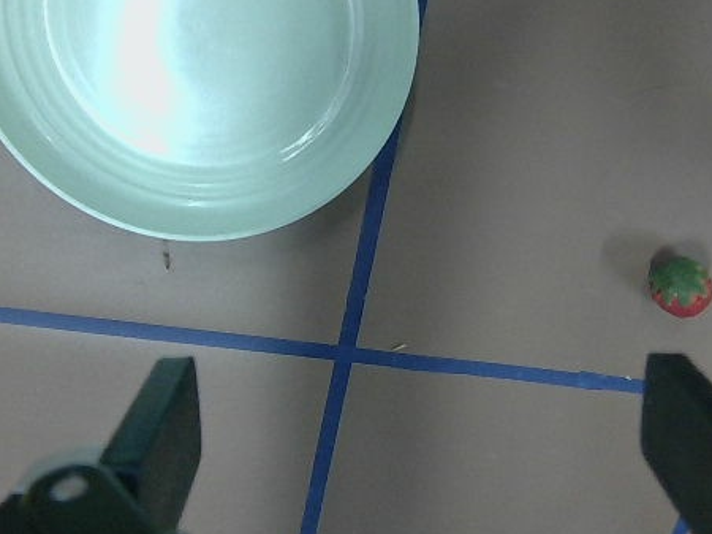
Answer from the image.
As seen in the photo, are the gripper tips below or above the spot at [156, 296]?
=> below
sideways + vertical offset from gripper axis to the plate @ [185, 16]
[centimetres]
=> left 9.6, then up 8.1
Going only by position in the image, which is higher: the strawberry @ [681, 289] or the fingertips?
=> the strawberry @ [681, 289]
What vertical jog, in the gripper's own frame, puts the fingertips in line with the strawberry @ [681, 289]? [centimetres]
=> down 5.4
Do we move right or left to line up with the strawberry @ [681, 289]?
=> right
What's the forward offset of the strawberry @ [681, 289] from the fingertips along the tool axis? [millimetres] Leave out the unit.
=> 215
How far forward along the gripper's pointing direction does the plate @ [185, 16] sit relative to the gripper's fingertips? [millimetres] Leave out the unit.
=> 188
